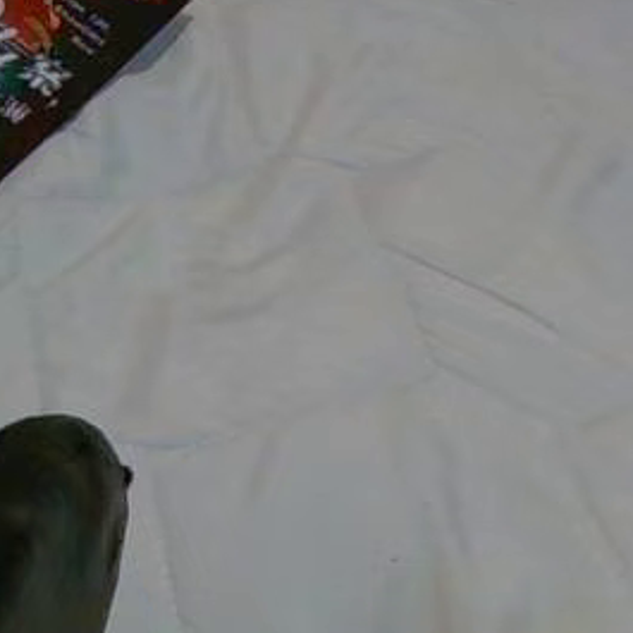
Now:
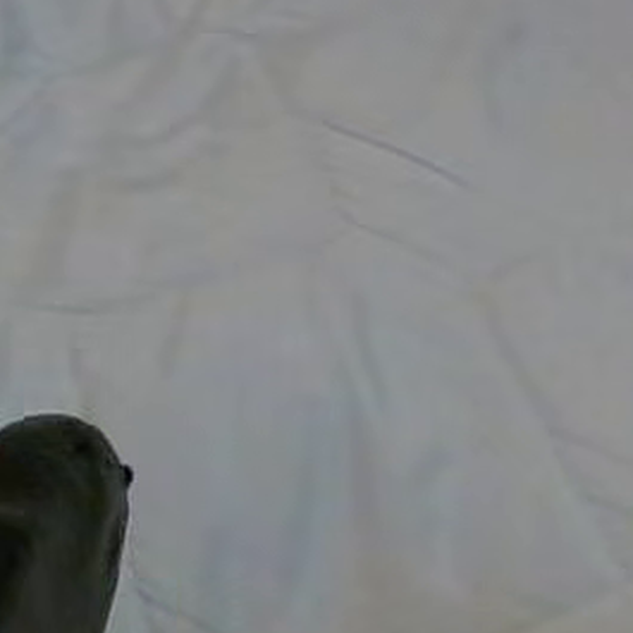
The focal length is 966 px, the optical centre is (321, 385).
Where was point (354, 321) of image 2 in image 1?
[438, 468]
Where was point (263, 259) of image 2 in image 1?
[348, 398]
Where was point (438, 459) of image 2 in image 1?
[520, 622]
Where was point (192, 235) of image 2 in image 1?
[278, 370]
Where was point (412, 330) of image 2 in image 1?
[496, 481]
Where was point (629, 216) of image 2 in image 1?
out of view
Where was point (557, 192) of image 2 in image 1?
out of view
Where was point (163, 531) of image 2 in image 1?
out of view
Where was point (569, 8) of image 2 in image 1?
out of view
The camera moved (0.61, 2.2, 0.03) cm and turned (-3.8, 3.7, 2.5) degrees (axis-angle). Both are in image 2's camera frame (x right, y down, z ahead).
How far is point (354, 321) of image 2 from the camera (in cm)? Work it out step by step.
In image 1: (438, 468)
Lens distortion: small
Corrected for the turn = (438, 468) rotated by (3.8, -3.7, -2.5) degrees = (377, 400)
Shift in y = 400 − 321 = 79 px
Pixels from centre = 400 − 385 = 15 px
Depth = (focal length × move down − pixels from centre × move ahead) / shift = (966 × 2.2 − 15 × 0.03) / 79 = (2125.2 − 0.45) / 79 = 2124.75 / 79 = 26.9 cm
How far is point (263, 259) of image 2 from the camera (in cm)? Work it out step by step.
In image 1: (348, 398)
Lens distortion: small
Corrected for the turn = (348, 398) rotated by (3.8, -3.7, -2.5) degrees = (285, 334)
Shift in y = 334 − 259 = 75 px
Pixels from centre = 334 − 385 = -51 px
Depth = (focal length × move down − pixels from centre × move ahead) / shift = (966 × 2.2 − (-51) × 0.03) / 75 = (2125.2 − (-1.53)) / 75 = 2126.73 / 75 = 28.4 cm
